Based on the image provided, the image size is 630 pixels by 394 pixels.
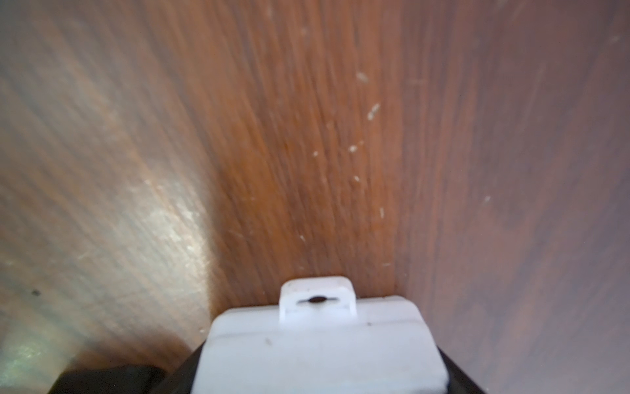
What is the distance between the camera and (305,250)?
68mm

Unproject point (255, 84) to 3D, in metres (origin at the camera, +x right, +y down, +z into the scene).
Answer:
(-0.012, -0.023, 0.047)

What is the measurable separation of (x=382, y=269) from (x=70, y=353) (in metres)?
0.128

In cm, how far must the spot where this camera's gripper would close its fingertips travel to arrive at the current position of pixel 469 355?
9.7

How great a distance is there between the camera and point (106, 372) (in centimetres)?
9.4

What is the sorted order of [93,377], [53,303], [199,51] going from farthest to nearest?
[93,377] > [53,303] > [199,51]

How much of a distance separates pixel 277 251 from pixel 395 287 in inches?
1.87

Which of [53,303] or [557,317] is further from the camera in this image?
[557,317]

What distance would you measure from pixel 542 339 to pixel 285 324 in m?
0.151

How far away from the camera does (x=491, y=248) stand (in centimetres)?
7.9

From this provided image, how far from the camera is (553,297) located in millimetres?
100

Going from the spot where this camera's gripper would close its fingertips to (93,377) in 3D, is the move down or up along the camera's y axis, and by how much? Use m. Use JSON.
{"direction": "down", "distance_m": 0.020}

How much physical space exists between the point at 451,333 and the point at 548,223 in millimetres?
64

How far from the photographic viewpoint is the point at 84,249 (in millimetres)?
63

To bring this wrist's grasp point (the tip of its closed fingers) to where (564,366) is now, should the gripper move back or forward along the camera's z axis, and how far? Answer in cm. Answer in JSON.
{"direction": "forward", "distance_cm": 5.3}

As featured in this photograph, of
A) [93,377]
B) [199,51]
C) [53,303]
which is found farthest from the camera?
[93,377]

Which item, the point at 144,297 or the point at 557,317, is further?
the point at 557,317

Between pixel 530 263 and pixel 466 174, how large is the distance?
0.181ft

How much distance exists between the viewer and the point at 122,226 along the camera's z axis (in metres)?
0.060

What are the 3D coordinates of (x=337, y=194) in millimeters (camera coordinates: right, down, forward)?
(7, -2, 61)

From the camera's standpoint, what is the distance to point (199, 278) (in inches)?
2.81

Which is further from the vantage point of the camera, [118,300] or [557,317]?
[557,317]

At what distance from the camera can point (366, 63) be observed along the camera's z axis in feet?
0.153

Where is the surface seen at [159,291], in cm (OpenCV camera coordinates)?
(-5.1, 2.8, 7.3)

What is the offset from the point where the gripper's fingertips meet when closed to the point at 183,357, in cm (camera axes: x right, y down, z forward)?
(-5.7, 1.3, 0.0)

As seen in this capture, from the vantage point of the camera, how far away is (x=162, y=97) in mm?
46

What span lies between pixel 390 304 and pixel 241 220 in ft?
0.191
